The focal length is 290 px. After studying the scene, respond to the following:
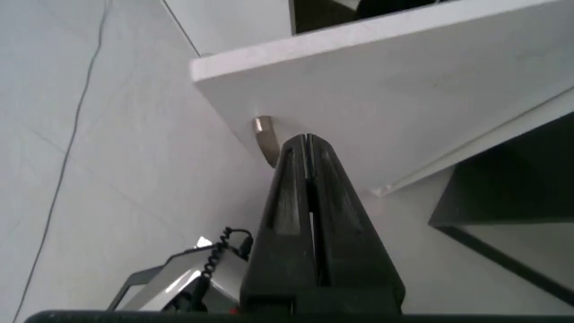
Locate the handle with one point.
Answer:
(261, 135)

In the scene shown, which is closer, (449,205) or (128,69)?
(449,205)

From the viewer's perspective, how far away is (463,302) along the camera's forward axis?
2.781 ft

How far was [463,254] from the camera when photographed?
872 millimetres

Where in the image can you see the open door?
(404, 81)

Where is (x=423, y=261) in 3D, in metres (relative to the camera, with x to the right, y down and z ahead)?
(0.421, 0.303, 0.879)

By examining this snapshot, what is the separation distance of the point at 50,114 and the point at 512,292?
1734 millimetres

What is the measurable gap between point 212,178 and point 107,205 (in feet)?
1.35

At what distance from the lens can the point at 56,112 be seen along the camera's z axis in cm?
117.5

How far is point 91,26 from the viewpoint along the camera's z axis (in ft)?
4.05

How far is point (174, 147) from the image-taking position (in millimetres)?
1058

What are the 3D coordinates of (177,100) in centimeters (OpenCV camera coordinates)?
(-39.9, -22.8, 109.6)

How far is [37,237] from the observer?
42.67 inches

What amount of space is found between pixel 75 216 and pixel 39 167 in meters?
0.27

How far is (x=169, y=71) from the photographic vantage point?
1128mm

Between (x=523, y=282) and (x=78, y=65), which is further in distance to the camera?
(x=78, y=65)

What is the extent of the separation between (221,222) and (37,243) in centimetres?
71.1

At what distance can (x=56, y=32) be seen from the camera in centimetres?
125.8
